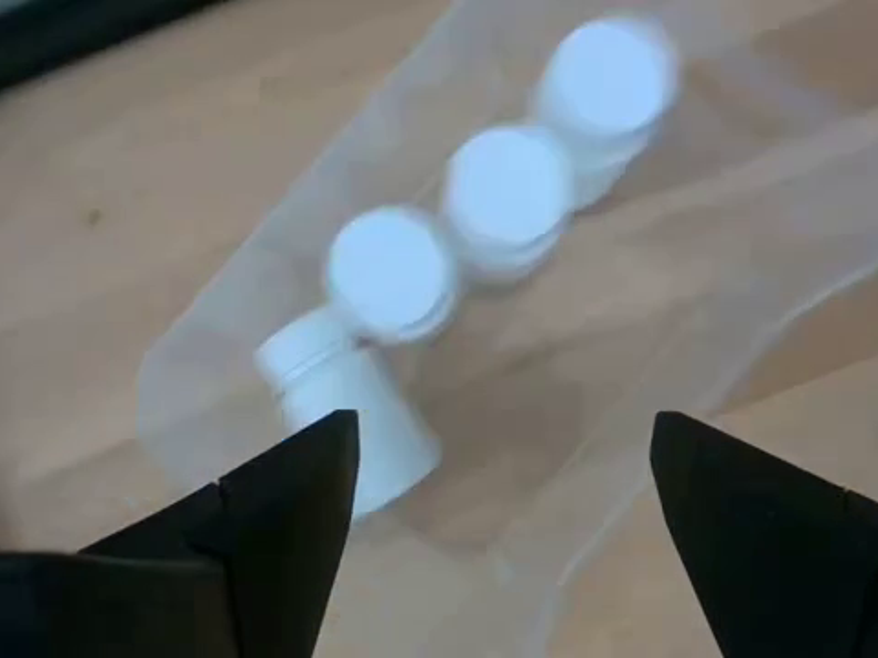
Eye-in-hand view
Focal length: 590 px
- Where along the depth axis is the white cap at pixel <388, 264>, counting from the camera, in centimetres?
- Looks like 18.2 cm.
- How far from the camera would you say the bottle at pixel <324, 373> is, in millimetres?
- The bottle at pixel <324, 373> sits about 211 mm away.
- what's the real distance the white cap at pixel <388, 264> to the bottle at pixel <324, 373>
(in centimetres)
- Estimated: 5.2 cm.
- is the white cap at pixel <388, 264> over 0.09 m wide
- No.
